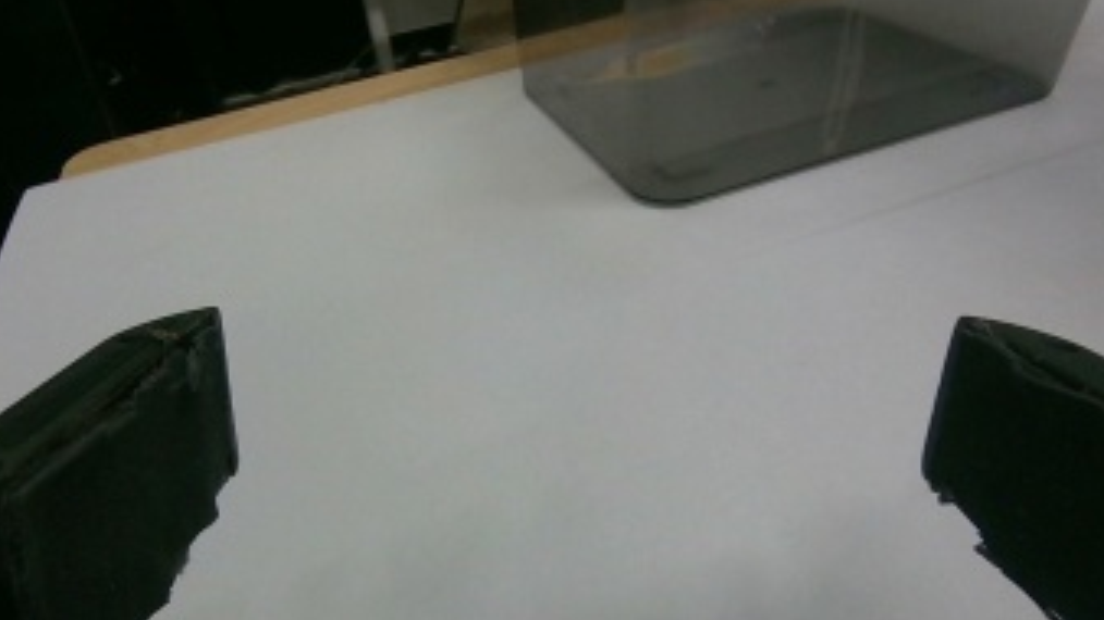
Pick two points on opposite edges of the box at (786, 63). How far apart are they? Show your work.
True size ≈ 25.2 cm
Edge pixels: (524, 63), (1059, 63)
Size in the image = 1059 - 524 = 535 px
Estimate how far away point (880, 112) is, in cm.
30.5
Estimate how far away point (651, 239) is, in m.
0.28
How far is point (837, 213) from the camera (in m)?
0.28
